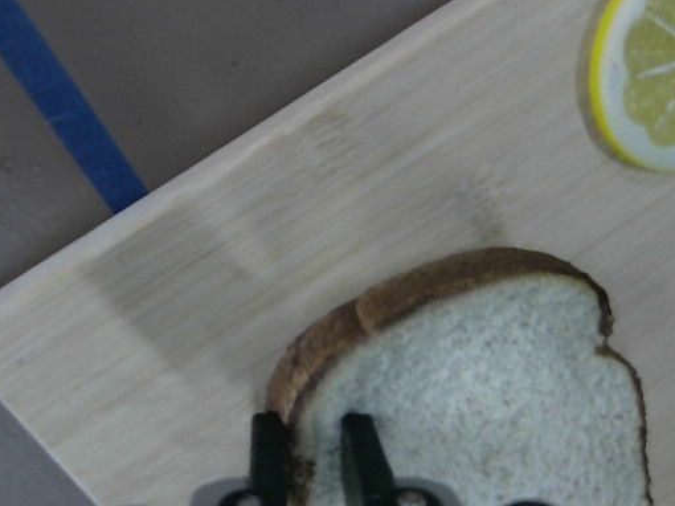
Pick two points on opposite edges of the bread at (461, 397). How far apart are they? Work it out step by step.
Actual span ≈ 9.8 cm
Edges: (267, 398), (641, 397)
Span in pixels = √((641 - 267)² + (398 - 397)²) = 374 px
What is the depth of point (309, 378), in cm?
14.3
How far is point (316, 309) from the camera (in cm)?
15.1
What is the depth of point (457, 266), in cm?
15.0
